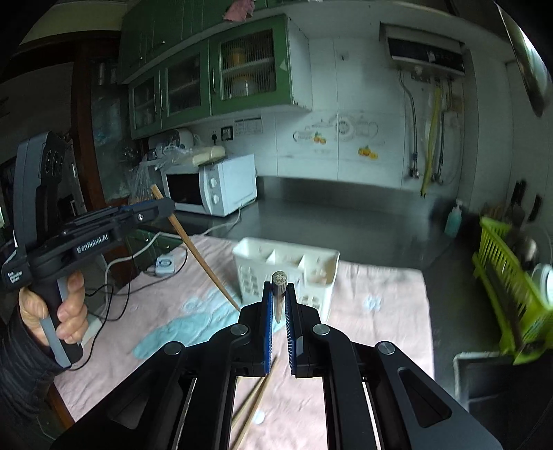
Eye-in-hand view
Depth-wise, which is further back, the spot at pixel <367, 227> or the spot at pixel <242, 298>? The spot at pixel <367, 227>.
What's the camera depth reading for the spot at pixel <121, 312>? 41.9cm.
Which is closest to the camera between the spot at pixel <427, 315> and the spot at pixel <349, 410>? The spot at pixel <349, 410>.
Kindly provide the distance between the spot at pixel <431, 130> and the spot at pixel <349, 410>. 106.9cm.
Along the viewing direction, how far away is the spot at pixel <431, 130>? 68.1cm.
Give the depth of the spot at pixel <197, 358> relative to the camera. 6.9cm.
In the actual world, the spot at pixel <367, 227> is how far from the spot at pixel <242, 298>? 60.0cm.
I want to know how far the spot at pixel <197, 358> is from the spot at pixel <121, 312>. 53.1cm.
